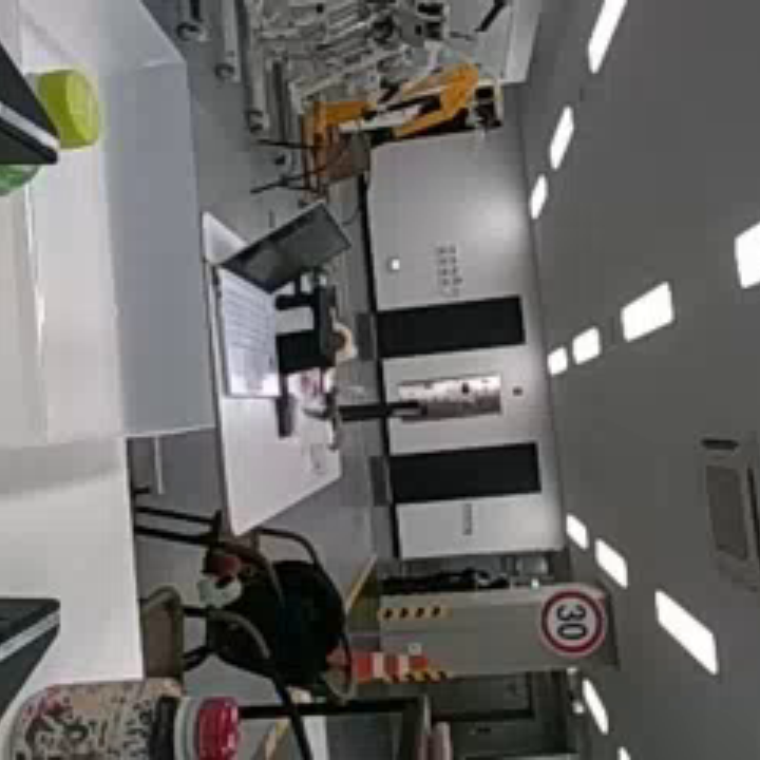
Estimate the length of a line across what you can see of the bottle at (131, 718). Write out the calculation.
Real span ≈ 13.3 cm
Opposite edges: (17, 718), (235, 718)
Apparent span = 235 − 17 = 218 px
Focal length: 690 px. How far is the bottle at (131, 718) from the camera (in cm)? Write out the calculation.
Depth = focal length × real span / apparent span = 690 × 13.3 / 218 = 42.1 cm
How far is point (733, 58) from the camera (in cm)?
345.6
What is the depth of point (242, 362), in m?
1.339
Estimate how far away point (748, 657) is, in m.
3.895
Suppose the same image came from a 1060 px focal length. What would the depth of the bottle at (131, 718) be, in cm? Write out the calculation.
Depth = focal length × real span / apparent span = 1060 × 13.3 / 218 = 64.7 cm
